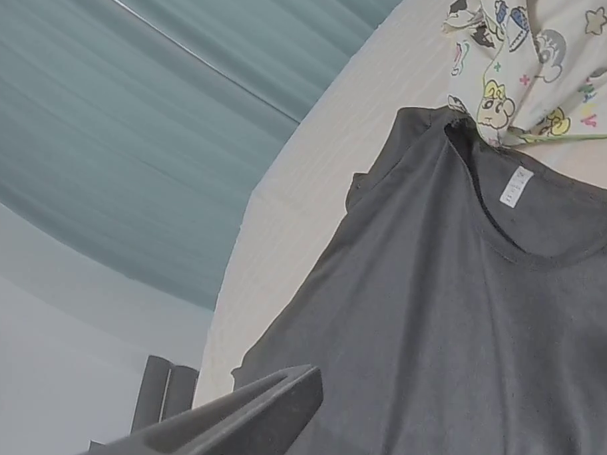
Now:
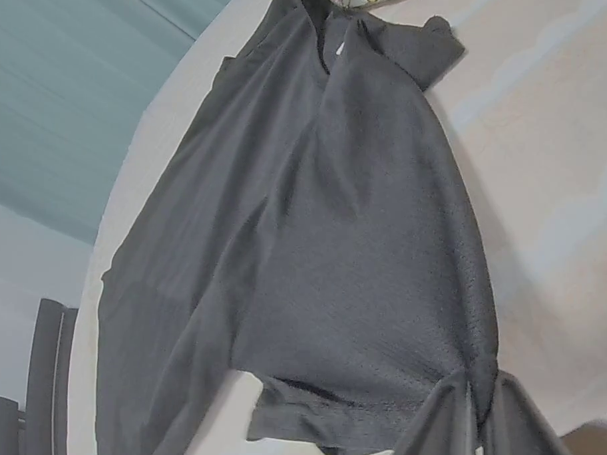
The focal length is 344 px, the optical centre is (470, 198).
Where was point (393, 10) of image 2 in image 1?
[557, 155]
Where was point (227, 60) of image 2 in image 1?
[358, 177]
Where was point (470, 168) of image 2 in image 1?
out of view
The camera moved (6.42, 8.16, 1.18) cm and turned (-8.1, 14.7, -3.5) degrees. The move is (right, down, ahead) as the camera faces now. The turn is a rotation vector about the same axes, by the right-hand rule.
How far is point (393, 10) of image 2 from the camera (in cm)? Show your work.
Same point in image 1: (557, 155)
Lens distortion: too large to triangulate
Depth ≈ 25.0 cm
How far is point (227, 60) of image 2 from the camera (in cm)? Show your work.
Same point in image 1: (358, 177)
Lens distortion: too large to triangulate
Depth ≈ 37.1 cm
